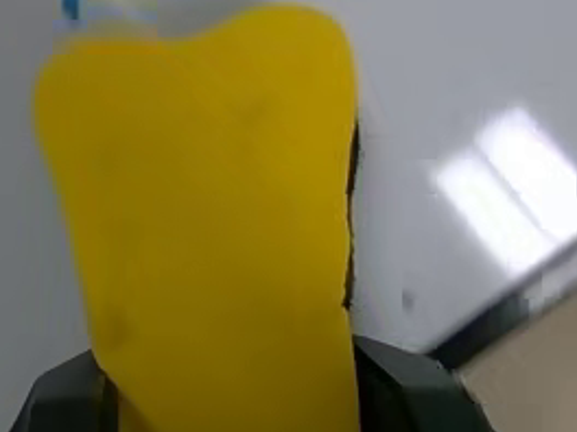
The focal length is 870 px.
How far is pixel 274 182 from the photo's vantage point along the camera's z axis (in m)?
0.087

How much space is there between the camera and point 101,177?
0.086m

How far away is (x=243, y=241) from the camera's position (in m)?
0.085

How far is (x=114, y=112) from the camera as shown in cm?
8.7

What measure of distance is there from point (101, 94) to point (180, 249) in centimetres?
1.8

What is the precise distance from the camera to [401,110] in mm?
112

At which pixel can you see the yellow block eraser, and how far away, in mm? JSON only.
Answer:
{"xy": [213, 319], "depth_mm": 82}

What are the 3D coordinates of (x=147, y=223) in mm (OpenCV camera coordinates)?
(-14, 1, 85)

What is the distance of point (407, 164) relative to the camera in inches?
4.43

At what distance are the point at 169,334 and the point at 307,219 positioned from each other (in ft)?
0.058

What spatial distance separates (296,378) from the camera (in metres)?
0.081

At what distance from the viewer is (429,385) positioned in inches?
3.15

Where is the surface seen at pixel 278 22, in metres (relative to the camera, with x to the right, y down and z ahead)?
(-0.001, -0.020, 0.091)
